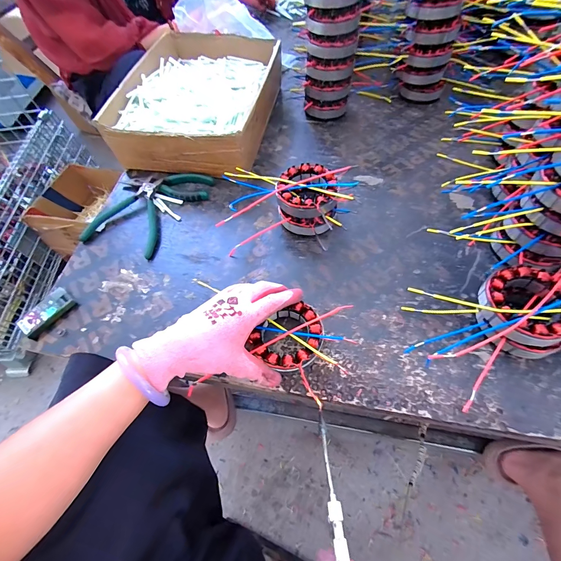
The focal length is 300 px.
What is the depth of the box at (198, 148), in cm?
56.8
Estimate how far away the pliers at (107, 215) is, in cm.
47.8
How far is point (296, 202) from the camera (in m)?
0.416
